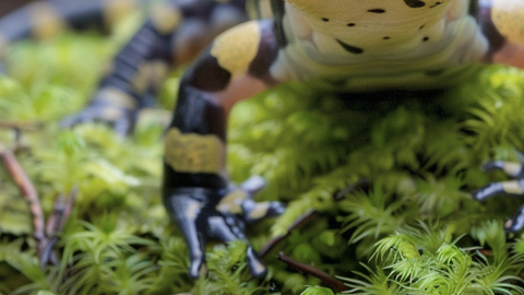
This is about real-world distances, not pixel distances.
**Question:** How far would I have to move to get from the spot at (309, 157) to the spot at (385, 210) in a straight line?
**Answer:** 1 cm.

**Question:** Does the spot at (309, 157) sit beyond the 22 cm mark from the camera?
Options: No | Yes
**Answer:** No

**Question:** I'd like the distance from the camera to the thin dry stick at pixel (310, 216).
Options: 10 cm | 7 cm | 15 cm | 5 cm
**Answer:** 10 cm

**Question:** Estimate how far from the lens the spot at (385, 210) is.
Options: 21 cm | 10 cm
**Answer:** 10 cm

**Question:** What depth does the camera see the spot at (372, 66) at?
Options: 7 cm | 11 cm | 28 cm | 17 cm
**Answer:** 11 cm

